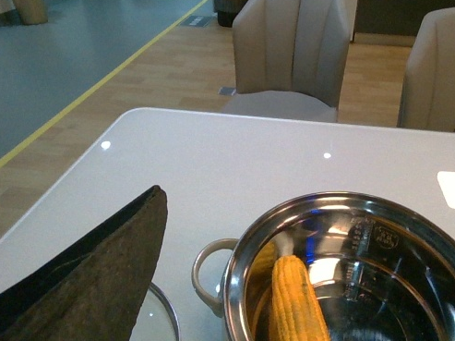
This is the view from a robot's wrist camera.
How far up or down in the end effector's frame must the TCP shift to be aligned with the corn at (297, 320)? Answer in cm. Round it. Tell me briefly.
Go 23 cm down.
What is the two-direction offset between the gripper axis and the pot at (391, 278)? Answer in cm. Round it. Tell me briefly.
Move 11 cm to the right and 28 cm down.
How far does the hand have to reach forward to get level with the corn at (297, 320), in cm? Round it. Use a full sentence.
The axial distance from the jaws to the corn at (297, 320) is 11 cm.
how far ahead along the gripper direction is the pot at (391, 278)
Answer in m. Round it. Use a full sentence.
The along-axis distance from the fingertips to the pot at (391, 278) works out to 0.19 m.
